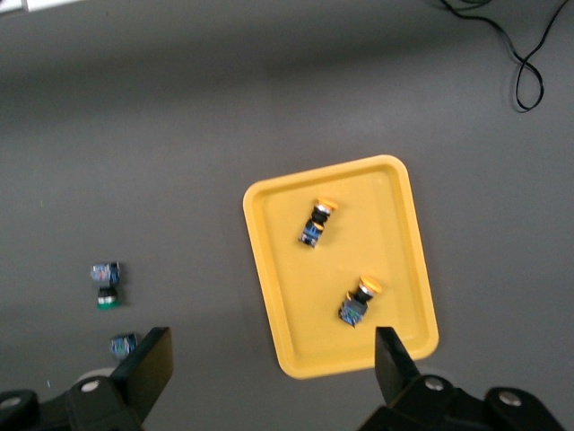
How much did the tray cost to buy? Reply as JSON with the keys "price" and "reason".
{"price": null, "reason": "can't tell the price from the photo"}
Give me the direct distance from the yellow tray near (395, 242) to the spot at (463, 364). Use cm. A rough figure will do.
24
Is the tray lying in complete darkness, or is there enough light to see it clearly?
Enough light to see clearly
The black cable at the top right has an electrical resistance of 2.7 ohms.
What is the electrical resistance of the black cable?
2.7 ohms
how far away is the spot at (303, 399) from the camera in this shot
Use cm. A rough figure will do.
61
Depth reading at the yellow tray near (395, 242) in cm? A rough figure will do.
57
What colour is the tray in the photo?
Yellow
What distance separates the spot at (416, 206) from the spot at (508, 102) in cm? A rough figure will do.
21
